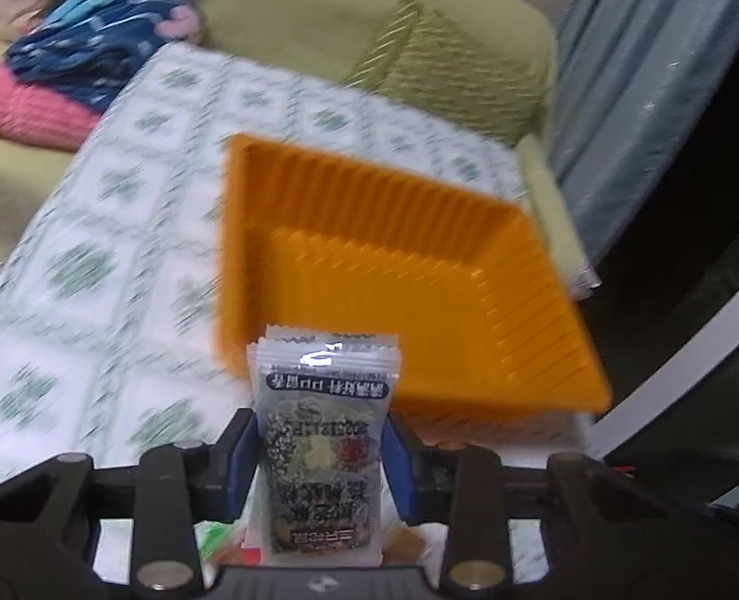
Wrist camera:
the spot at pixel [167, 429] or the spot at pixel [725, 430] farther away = spot at pixel [725, 430]
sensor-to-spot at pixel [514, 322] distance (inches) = 17.4
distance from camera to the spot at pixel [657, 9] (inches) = 37.1
